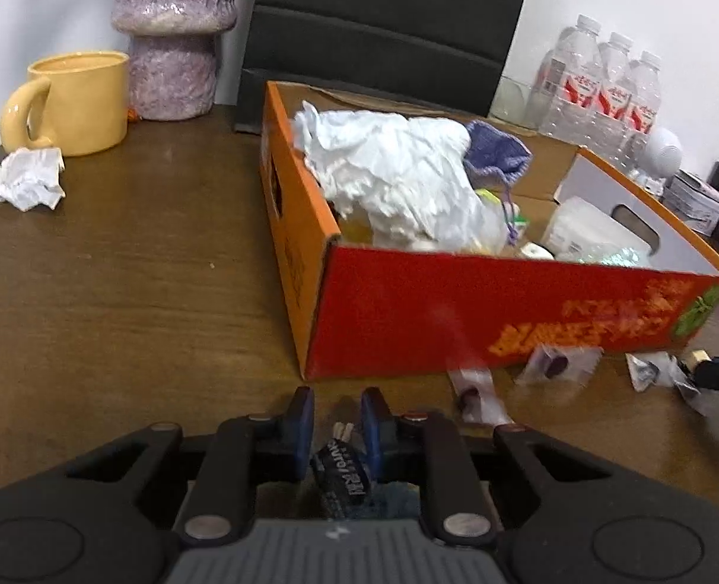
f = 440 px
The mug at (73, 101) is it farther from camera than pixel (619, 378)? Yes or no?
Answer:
Yes
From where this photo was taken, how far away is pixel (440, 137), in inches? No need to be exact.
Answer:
Pixel (440, 137) sits about 7 in away.
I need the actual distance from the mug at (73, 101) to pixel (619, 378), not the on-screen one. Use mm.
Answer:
Around 439 mm, point to point.
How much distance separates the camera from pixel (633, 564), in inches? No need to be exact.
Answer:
It's roughly 2 in from the lens.
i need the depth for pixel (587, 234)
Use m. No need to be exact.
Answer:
I'd say 0.31 m.
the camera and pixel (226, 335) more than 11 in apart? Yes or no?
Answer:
No
